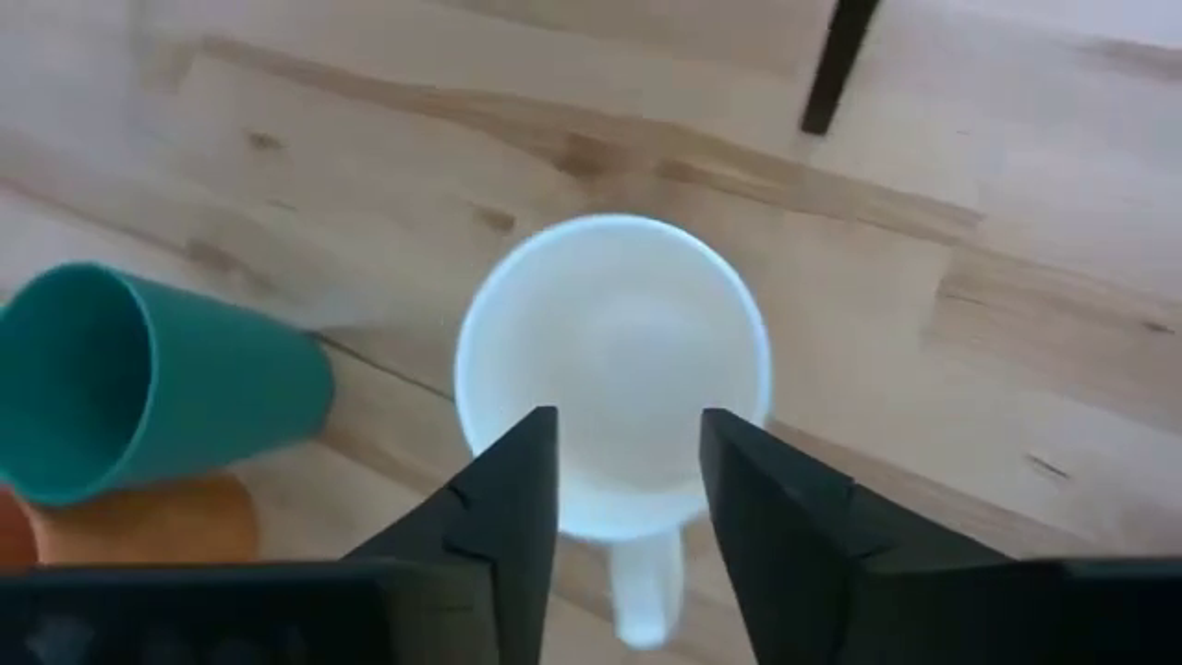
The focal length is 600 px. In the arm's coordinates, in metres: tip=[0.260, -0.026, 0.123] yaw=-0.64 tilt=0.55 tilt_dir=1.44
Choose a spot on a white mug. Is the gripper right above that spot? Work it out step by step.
White mug: at (614, 331)
Spot straight below the gripper: (714, 414)
Gap right in the image ≈ -0.024 m
Gap up in the image ≈ 0.027 m
Image right, in the arm's axes = (cos(yaw), sin(yaw)) = (cos(-0.64), sin(-0.64)) = (0.802, -0.597)
Image up, in the arm's axes = (-sin(yaw), cos(yaw)) = (0.597, 0.802)
Move = gap right · image right + gap up · image up = -0.024 · (0.802, -0.597) + 0.027 · (0.597, 0.802) = (-0.003, 0.036) m
Goal = tip + move = (0.260, -0.026) + (-0.003, 0.036) = (0.257, 0.010) m
Distance to move = √((-0.003)² + 0.036²) = 0.036 m
Lined up (within 0.02 m)? 0.036 ≥ 0.02, so no
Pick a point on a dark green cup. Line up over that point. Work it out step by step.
Dark green cup: at (161, 381)
Spot straight below the gripper: (714, 414)
Gap right in the image ≈ -0.161 m
Gap up in the image ≈ 0.011 m
Image right, in the arm's axes = (cos(yaw), sin(yaw)) = (cos(-0.64), sin(-0.64)) = (0.802, -0.597)
Image up, in the arm's axes = (-sin(yaw), cos(yaw)) = (0.597, 0.802)
Move = gap right · image right + gap up · image up = -0.161 · (0.802, -0.597) + 0.011 · (0.597, 0.802) = (-0.123, 0.105) m
Goal = tip + move = (0.260, -0.026) + (-0.123, 0.105) = (0.137, 0.079) m
Distance to move = √((-0.123)² + 0.105²) = 0.162 m
Lined up already (within 0.02 m)? 0.162 ≥ 0.02, so no
